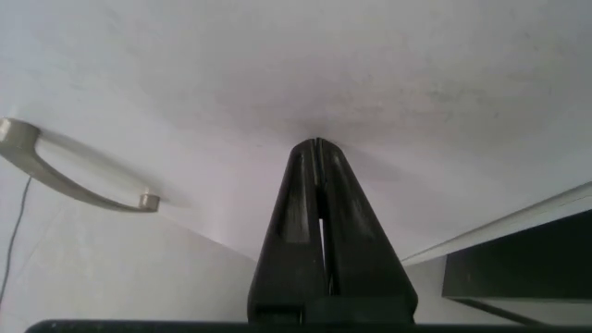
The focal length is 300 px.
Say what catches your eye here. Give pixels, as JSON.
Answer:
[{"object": "door handle", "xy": [67, 184]}]

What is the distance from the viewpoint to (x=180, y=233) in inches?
34.49

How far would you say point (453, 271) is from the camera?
74.8 cm

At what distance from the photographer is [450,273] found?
758 millimetres

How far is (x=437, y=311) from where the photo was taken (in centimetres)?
78.8

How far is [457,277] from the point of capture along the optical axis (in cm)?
71.5
